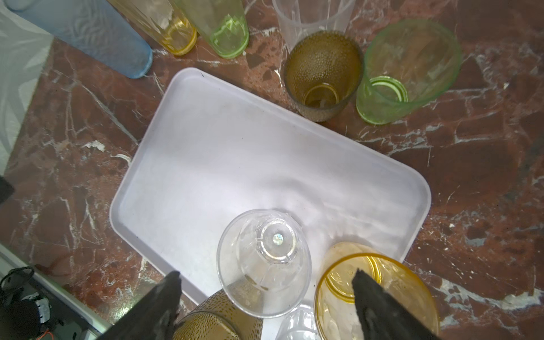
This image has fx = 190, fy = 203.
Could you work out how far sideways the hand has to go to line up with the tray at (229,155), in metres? Just about 0.055 meters left.
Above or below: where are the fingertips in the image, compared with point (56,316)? The fingertips appear above point (56,316) in the image.
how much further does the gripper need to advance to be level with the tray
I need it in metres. Approx. 0.198 meters.
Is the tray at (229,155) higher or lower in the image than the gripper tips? In the image, the tray at (229,155) appears higher than the gripper tips.
